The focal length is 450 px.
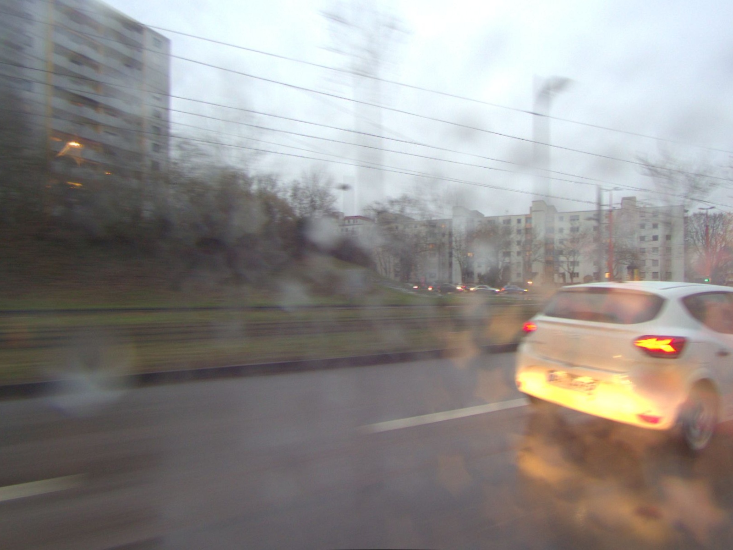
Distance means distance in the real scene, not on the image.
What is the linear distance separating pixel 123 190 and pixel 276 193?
2306cm

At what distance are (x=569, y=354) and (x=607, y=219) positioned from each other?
55446mm

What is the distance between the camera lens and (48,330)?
11.6 metres

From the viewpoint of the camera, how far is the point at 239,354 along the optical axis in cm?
762

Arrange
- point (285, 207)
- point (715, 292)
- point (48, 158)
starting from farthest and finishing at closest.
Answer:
1. point (285, 207)
2. point (48, 158)
3. point (715, 292)

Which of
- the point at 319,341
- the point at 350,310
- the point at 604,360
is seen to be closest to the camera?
the point at 604,360

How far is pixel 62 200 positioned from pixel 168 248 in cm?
729

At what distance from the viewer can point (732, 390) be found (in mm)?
4046

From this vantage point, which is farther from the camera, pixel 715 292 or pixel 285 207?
pixel 285 207

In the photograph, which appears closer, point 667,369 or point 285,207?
point 667,369

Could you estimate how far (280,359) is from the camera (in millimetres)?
7430

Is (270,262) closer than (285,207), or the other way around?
(270,262)

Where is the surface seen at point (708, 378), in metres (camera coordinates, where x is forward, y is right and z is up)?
(3.86, 3.03, -0.88)

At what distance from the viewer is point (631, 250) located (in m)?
34.5

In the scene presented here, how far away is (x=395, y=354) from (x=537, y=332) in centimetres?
467

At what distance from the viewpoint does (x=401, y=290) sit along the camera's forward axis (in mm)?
43023

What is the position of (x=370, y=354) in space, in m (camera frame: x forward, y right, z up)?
(8.06, 0.08, -1.36)

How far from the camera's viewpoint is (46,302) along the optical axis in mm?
25122

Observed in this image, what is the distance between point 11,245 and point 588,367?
36.5m

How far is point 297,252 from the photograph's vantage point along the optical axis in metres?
43.4

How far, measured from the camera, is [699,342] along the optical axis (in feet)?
12.6

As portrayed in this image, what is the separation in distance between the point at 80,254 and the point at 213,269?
8426mm

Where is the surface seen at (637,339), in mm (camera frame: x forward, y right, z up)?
(3457, 2134, -487)
